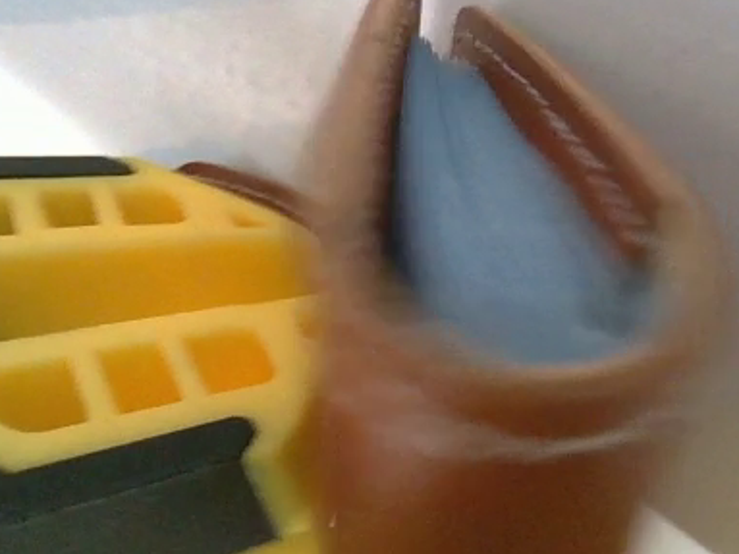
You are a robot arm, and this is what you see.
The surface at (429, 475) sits 0.06 m from the camera.
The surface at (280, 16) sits 0.12 m from the camera.
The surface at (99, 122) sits 0.18 m from the camera.
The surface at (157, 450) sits 0.08 m from the camera.
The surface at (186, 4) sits 0.14 m from the camera.
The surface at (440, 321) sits 0.07 m from the camera.
